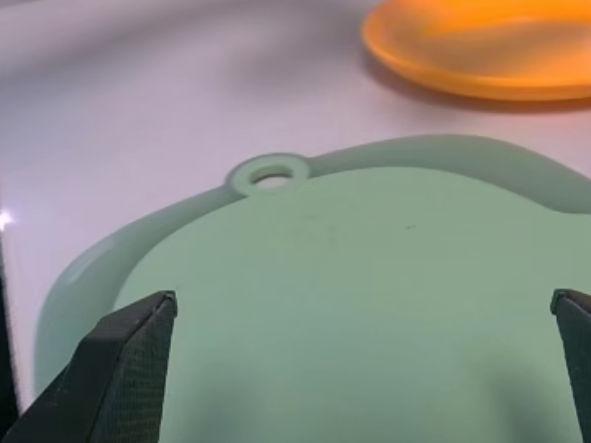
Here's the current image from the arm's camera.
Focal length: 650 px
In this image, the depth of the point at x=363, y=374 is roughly 194 mm.
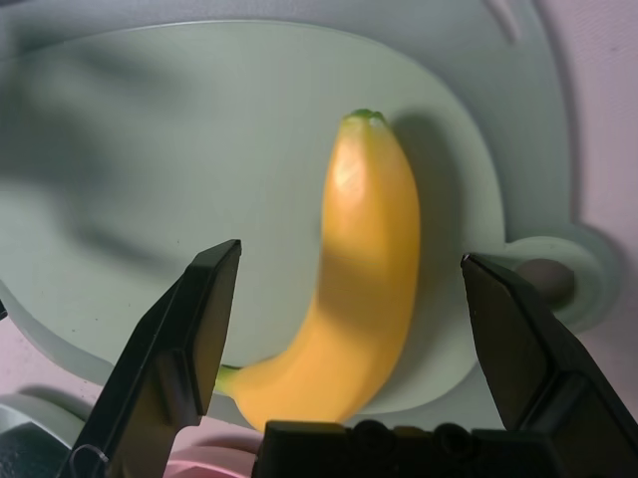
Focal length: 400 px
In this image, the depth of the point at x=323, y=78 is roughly 130 mm.
